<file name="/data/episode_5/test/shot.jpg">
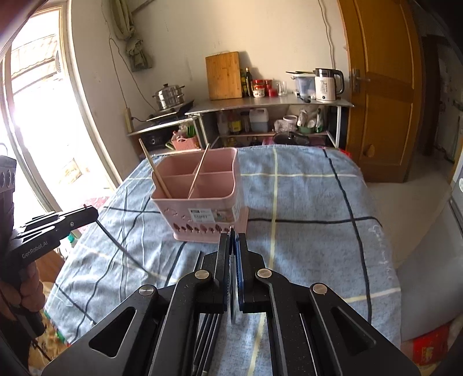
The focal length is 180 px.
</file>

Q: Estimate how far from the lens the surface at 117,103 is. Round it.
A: Approximately 4ft
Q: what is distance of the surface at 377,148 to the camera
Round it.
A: Approximately 4ft
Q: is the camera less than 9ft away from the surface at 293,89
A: Yes
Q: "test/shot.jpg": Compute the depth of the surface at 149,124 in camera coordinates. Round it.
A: Approximately 5ft
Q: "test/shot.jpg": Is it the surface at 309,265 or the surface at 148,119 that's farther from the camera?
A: The surface at 148,119
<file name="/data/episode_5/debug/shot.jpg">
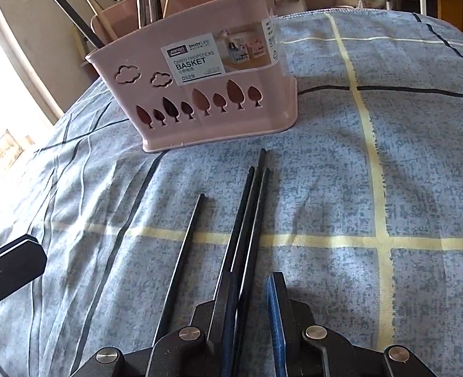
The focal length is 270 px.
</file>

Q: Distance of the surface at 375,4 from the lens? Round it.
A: Approximately 3ft
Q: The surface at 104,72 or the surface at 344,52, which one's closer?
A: The surface at 104,72
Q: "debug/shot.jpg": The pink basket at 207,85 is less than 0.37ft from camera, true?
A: No
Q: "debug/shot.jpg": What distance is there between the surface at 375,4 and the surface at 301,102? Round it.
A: Approximately 4ft
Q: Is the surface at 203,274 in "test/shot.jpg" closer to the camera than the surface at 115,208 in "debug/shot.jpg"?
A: Yes
